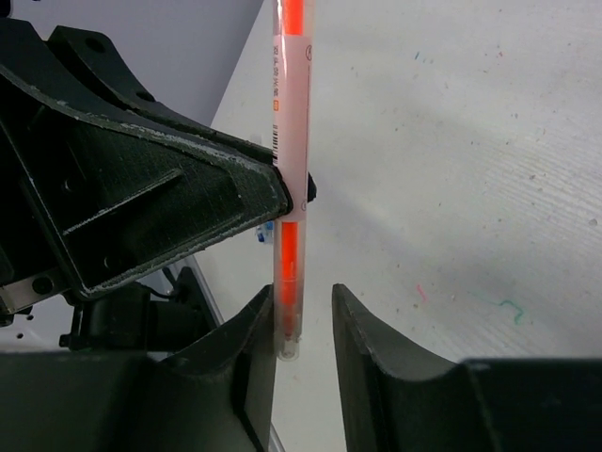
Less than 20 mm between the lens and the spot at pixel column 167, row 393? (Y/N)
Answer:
N
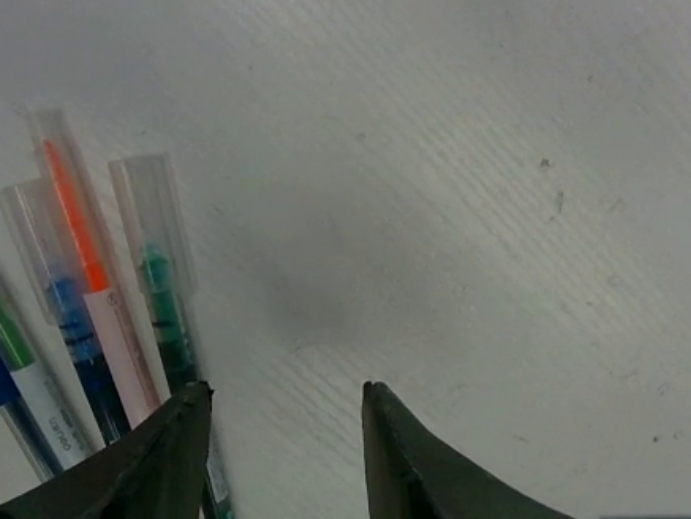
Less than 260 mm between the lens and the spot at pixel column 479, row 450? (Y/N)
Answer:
Y
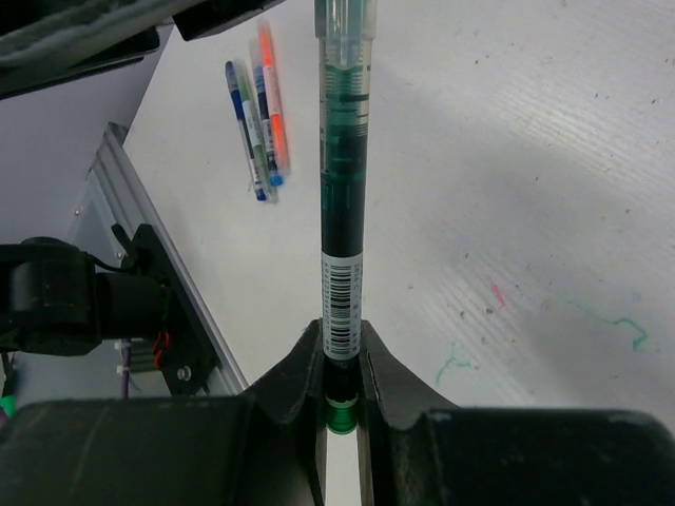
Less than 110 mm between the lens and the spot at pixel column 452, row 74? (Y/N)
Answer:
N
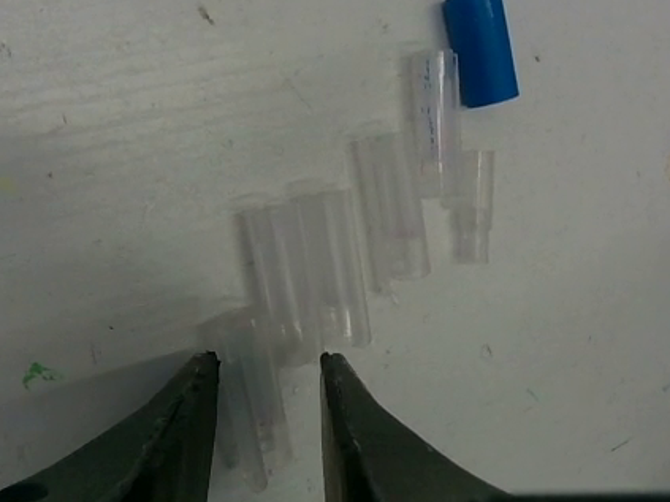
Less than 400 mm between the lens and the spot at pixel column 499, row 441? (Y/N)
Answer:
Y
